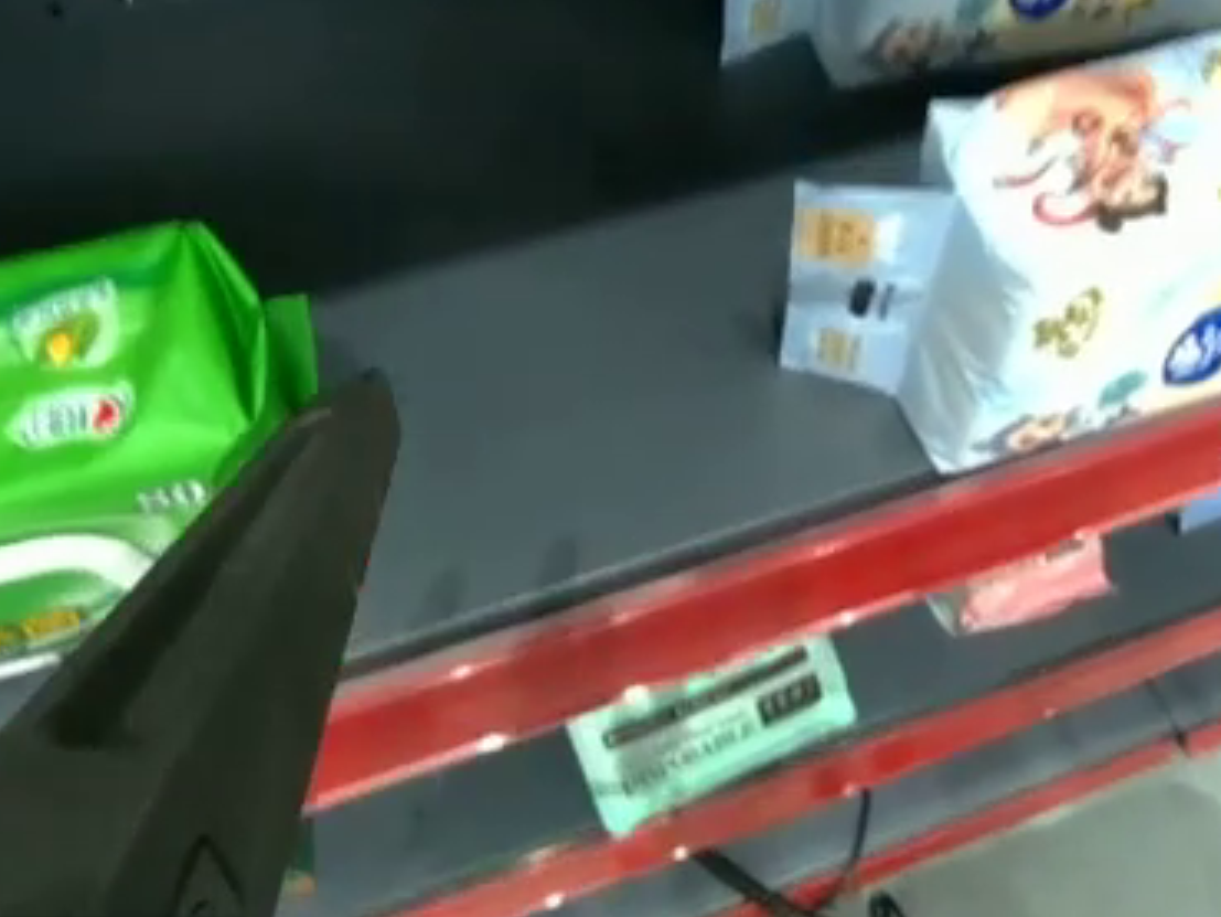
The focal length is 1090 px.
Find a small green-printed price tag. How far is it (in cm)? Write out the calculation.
Location: (693, 733)
Edges: (591, 781), (839, 664)
Span in the image = √((839 - 591)² + (781 - 664)²) = 274 px
Physical span ≈ 17.7 cm
Distance = focal length · physical span / span in the image = 1090 · 17.7 / 274 = 70.4 cm
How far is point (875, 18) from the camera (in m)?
0.41
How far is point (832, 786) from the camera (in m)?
0.75
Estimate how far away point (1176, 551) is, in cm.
81.9
